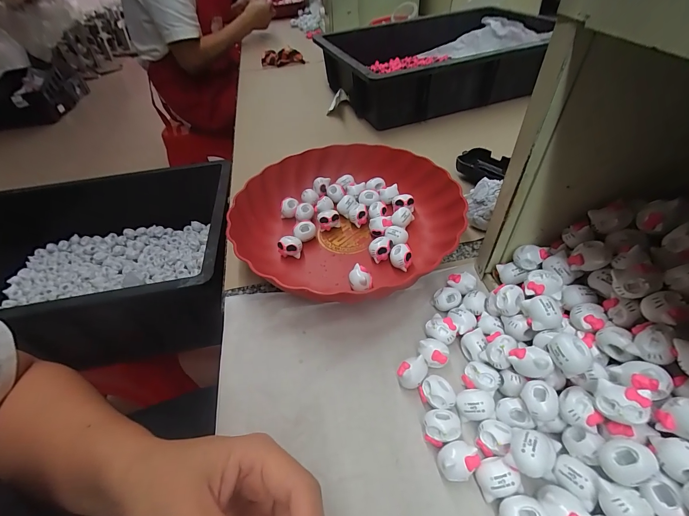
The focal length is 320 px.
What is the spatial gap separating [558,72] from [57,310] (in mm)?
605

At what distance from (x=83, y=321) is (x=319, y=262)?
380 mm

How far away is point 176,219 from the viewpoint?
2.463 ft

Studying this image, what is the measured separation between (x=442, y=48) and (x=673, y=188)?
705 millimetres

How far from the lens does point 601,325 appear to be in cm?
22.9

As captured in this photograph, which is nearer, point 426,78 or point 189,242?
point 426,78

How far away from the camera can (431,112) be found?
0.566 metres

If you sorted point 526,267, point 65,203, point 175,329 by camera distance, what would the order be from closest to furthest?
point 526,267, point 175,329, point 65,203

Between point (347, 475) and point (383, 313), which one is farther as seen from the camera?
point (383, 313)

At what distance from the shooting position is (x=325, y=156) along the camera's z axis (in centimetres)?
41.9

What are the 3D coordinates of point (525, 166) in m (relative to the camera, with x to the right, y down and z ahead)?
(0.130, -0.066, 0.232)

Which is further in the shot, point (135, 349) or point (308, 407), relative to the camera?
point (135, 349)

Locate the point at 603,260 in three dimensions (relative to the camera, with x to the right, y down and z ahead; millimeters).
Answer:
(191, 2, 237)

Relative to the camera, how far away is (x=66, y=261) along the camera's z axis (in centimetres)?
71.1

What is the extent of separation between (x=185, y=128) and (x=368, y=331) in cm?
124.1

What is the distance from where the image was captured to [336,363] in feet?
0.906

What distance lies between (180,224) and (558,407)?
30.64 inches

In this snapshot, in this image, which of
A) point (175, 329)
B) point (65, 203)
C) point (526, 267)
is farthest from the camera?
point (65, 203)

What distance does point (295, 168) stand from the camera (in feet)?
1.361

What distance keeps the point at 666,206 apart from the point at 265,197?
1.192ft

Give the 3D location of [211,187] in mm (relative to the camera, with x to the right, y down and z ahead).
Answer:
(-289, -153, 700)

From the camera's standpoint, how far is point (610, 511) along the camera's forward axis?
177mm

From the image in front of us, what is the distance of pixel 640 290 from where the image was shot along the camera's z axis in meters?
0.214
